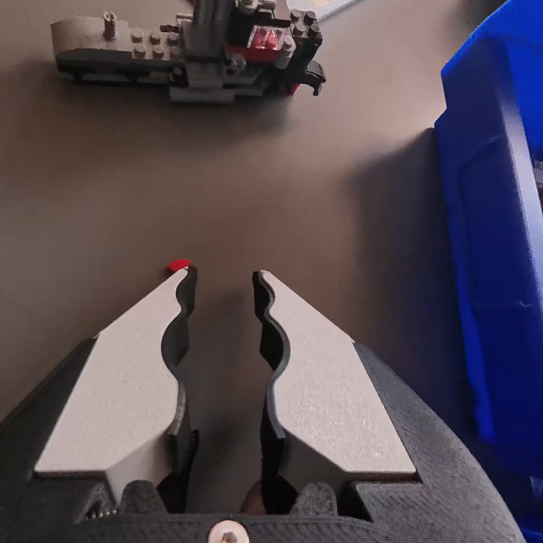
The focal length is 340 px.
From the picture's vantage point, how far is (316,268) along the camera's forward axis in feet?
0.58

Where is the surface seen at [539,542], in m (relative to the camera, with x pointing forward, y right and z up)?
(0.119, 0.090, -0.092)

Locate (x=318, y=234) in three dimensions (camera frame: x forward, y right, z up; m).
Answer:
(0.185, 0.023, 0.018)

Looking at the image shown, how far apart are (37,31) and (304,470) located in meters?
0.21

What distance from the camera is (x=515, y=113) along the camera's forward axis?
180 mm

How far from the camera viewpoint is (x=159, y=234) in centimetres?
15.4

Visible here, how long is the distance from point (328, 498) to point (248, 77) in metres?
0.18

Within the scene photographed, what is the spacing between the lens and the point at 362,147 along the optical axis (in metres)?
0.21

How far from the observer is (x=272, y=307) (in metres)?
0.11

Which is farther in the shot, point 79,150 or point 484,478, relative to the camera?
point 79,150

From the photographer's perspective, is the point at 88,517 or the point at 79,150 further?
the point at 79,150

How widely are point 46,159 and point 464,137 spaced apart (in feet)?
0.65

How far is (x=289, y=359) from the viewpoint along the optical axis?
0.09 meters

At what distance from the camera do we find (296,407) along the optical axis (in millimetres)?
75

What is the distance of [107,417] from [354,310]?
135 millimetres

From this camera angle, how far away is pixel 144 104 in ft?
0.56

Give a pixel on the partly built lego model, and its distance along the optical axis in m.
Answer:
[192,42], 0.165 m
